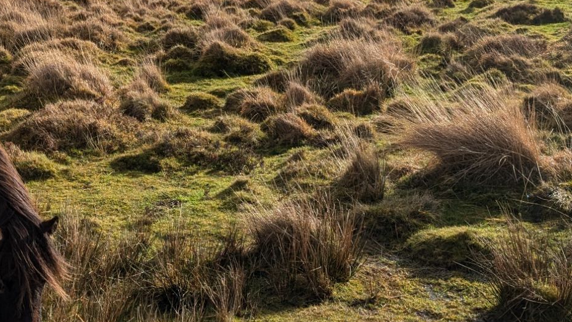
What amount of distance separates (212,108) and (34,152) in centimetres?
311

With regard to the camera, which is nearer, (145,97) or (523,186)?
(523,186)

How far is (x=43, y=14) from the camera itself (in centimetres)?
1583

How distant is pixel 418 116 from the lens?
859 cm

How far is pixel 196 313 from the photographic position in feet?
16.6

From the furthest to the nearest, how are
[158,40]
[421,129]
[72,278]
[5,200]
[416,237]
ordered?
[158,40] > [421,129] > [416,237] > [72,278] > [5,200]

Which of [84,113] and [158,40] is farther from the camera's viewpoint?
[158,40]

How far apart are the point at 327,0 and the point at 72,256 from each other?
14.5m

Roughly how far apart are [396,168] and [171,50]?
6.56m

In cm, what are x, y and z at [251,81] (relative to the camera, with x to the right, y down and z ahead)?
(-59, -131, 1223)

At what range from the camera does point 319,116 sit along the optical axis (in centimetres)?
996

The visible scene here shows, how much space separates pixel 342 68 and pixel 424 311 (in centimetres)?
684

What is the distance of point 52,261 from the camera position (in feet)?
13.6

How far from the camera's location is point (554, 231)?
21.9 feet

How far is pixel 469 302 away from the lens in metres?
5.66

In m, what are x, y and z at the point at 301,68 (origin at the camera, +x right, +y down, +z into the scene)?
(0.23, -1.51, 12.22)

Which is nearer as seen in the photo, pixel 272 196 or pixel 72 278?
pixel 72 278

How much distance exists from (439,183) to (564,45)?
23.1 ft

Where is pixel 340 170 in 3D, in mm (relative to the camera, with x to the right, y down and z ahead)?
(549, 100, 7910)

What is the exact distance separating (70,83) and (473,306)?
23.5 feet

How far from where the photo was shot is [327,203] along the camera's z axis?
6.83 metres

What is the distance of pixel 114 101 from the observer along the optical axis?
34.5ft

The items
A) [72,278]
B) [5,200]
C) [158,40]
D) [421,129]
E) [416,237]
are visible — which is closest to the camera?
[5,200]
